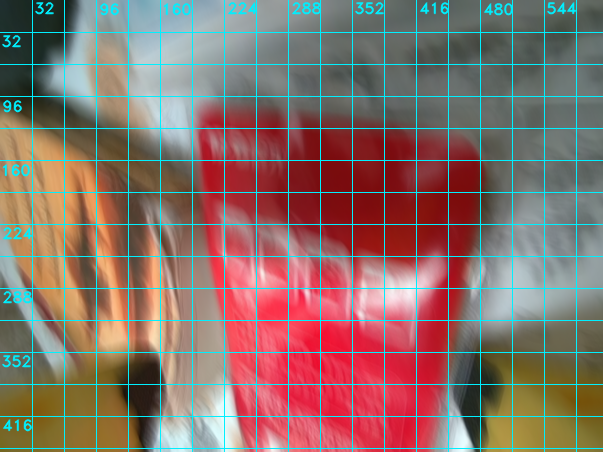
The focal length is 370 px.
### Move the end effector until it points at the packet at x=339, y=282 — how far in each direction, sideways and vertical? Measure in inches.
0.3 to the right, 0.9 up

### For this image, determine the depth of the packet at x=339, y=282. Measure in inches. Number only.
3.5

